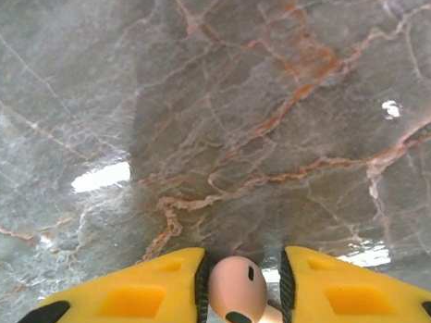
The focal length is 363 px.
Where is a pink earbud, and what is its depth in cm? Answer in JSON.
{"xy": [237, 294], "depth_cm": 8.6}
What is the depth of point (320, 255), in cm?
8.2
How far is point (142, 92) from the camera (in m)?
0.07
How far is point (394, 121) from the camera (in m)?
0.07
